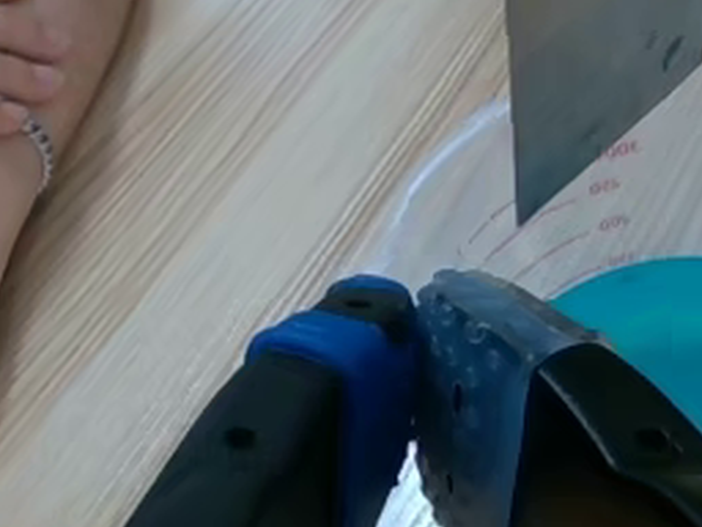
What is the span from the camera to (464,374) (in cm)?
11.0

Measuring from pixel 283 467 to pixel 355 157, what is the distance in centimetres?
27.5

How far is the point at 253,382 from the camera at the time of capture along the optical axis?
100 mm

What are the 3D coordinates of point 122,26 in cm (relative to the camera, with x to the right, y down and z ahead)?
(-9.7, -10.0, 45.5)

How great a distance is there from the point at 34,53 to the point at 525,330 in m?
0.326

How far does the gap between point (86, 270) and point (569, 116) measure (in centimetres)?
25.8

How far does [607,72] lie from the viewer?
0.138 m

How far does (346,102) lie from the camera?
0.379 meters

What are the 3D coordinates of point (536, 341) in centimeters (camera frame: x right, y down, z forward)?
(1.8, 0.7, 10.4)

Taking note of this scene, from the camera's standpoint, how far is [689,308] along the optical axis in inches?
9.58

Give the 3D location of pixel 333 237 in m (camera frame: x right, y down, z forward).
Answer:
(-0.006, -0.008, 0.335)

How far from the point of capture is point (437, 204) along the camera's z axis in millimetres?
213

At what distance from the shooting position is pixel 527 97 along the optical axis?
0.414ft

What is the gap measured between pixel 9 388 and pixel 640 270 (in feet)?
0.660

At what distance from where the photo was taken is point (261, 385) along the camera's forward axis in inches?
3.89

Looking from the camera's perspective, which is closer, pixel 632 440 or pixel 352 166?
pixel 632 440

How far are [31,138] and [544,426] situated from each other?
315 millimetres

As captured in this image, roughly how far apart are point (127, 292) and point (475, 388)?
257mm

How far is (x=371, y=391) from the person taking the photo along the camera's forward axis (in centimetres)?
10.9
